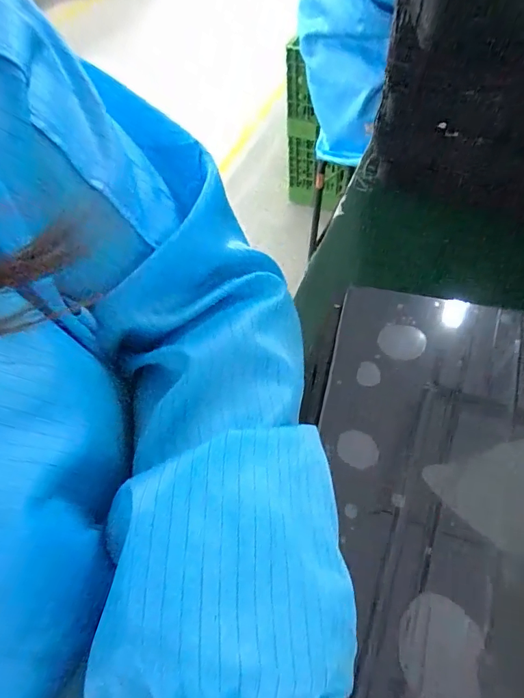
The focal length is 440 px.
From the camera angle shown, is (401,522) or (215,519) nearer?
(215,519)

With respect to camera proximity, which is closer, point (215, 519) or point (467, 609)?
point (215, 519)

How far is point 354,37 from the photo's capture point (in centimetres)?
77.4

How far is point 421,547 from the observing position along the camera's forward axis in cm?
19.6

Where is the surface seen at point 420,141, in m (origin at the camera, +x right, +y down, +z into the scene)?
(0.134, -0.172, 0.367)

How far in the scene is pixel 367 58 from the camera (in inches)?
30.90

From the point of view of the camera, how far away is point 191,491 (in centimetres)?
15.2

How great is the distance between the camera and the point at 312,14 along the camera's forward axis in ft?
2.673

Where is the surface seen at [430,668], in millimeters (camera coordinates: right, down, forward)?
(70, 133, 171)

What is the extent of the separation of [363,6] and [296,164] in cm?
72.0

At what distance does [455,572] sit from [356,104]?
2.761 feet

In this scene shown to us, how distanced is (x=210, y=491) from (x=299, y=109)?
1.355 m

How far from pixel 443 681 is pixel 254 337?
165 millimetres

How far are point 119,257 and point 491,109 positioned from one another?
300 mm

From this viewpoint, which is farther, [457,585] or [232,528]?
[457,585]

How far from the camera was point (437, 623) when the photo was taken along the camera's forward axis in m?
0.179

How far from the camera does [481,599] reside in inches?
7.13

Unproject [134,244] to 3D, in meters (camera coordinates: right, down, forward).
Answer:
(-0.053, -0.044, 0.197)

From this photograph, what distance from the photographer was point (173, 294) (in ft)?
0.689

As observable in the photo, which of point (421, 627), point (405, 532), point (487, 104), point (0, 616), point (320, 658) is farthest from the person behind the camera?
point (487, 104)

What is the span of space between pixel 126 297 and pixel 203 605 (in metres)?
0.126

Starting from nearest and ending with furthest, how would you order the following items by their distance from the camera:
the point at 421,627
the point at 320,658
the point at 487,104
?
1. the point at 320,658
2. the point at 421,627
3. the point at 487,104

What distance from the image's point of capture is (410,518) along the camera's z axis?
0.668ft
